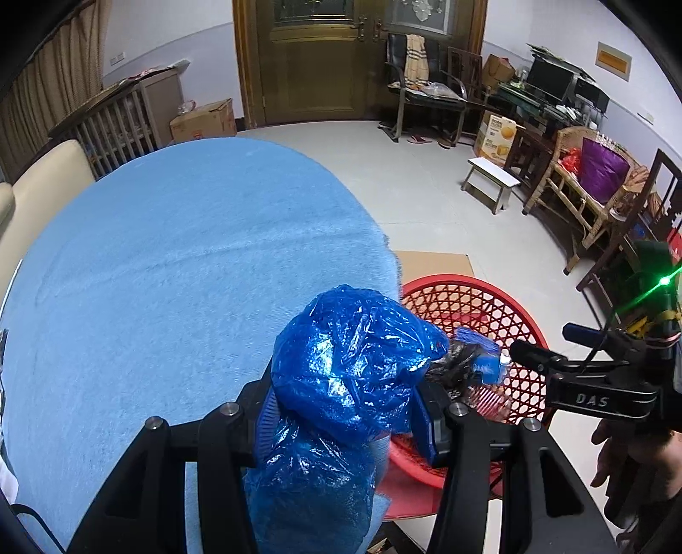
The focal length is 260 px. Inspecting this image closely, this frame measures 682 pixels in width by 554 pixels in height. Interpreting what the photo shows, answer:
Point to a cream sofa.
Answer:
(39,183)

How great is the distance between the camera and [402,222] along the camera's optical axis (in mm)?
1249

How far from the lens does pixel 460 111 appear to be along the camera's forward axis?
5.228 ft

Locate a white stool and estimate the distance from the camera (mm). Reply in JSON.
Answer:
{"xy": [493, 176], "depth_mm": 1229}

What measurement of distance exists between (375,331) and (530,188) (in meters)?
1.986

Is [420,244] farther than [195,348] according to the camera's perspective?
Yes

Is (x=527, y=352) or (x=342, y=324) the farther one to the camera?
(x=527, y=352)

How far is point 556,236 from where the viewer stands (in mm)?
1301

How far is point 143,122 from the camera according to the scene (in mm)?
1204

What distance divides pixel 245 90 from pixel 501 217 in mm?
2298

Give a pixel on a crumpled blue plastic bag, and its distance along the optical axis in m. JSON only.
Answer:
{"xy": [350, 367], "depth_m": 0.082}

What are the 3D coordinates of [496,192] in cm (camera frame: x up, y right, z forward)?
(60.0, 95.0, 128.6)

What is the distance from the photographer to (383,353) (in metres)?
0.086

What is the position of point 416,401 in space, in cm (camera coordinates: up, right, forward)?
(-3.7, 2.7, 8.2)

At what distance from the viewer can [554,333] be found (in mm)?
881

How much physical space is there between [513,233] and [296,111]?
2122 mm

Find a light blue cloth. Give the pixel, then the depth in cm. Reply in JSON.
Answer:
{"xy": [192, 256], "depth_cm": 25.6}

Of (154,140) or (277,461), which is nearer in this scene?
(277,461)

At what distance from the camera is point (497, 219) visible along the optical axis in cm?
132.2

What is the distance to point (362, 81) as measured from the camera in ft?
6.054

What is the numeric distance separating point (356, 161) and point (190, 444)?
1.820 meters
